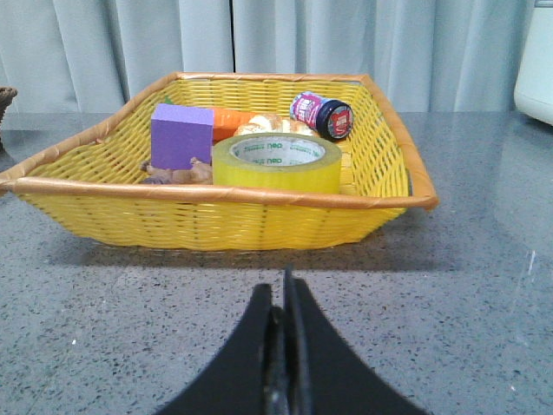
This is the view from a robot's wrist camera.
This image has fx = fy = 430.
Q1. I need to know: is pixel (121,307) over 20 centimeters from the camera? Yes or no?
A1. Yes.

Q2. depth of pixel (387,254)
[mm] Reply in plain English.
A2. The distance from the camera to pixel (387,254) is 317 millimeters.

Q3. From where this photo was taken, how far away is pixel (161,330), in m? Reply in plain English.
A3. From the lens, pixel (161,330) is about 0.247 meters away.

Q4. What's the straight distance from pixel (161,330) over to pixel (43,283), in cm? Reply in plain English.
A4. Between pixel (161,330) and pixel (43,283), the distance is 10.2 centimeters.

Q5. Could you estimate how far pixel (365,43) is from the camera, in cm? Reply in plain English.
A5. The camera sees pixel (365,43) at a depth of 71.1 centimeters.

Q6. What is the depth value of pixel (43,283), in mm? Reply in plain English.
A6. Pixel (43,283) is at a depth of 290 millimeters.

